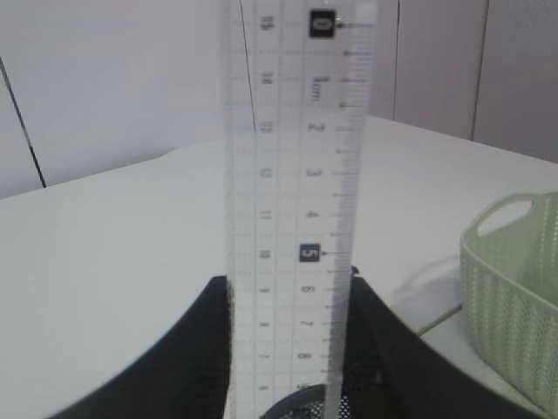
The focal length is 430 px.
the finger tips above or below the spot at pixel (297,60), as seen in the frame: below
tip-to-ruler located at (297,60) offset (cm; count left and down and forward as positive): (-0.2, -6.7, -0.6)
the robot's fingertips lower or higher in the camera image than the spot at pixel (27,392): higher
